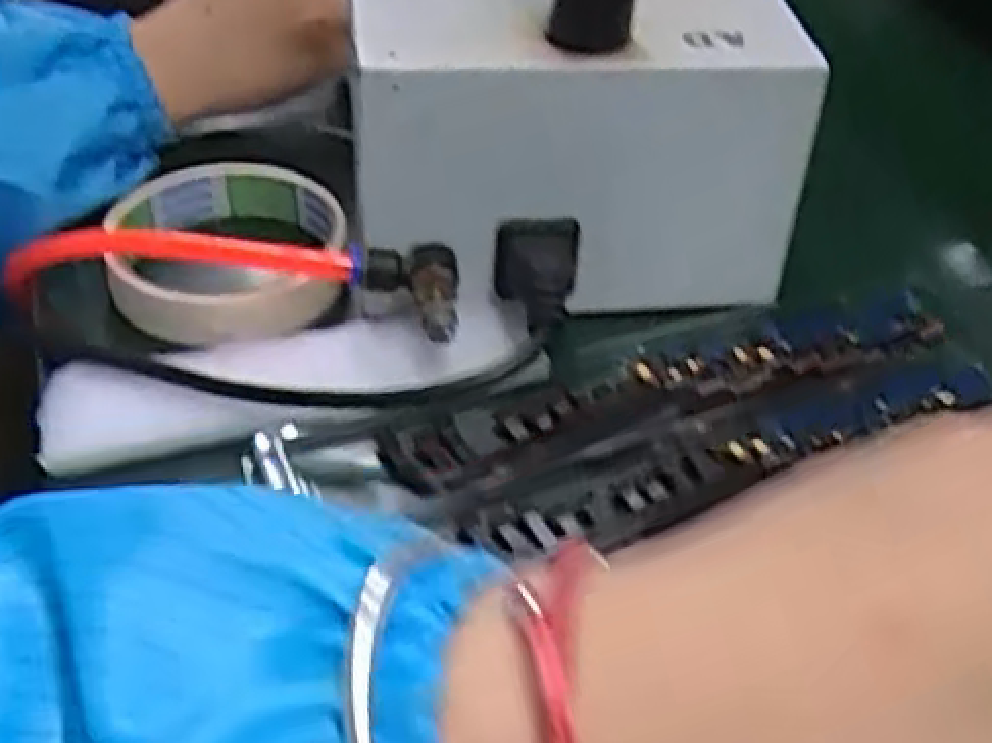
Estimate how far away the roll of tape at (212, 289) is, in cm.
43.9
